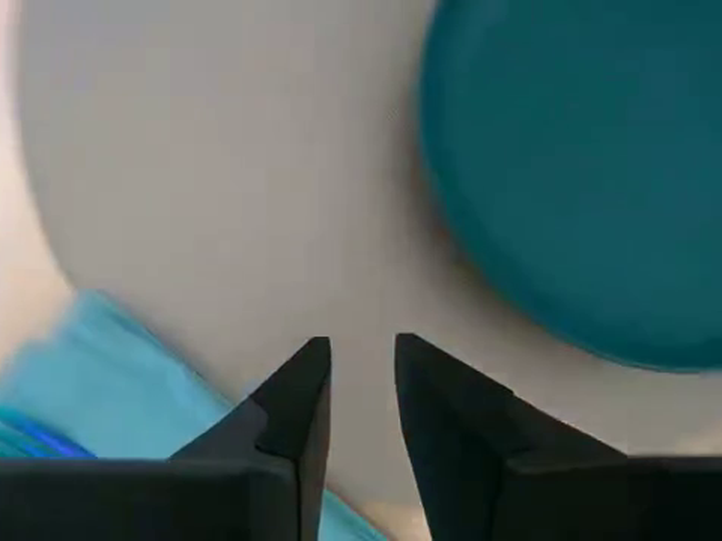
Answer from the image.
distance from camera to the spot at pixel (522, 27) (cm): 22
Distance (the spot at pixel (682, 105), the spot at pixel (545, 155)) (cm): 7
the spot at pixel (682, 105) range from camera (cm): 22
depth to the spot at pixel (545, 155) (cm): 21
